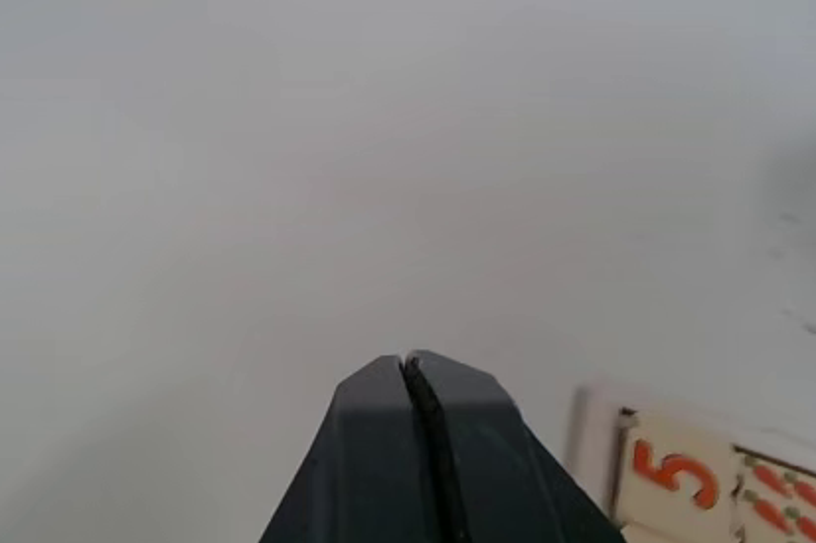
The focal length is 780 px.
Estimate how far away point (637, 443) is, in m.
0.199
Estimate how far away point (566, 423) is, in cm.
20.2
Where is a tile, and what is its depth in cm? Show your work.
Pixel: (678, 472)
Opposite edges: (621, 463), (732, 501)
Size in pixels = √((732 − 621)² + (501 − 463)²) = 117 px
Physical size ≈ 2.7 cm
Distance = focal length × physical size ÷ size in pixels = 780 × 2.7 ÷ 117 = 18.0 cm
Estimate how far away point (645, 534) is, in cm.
17.8
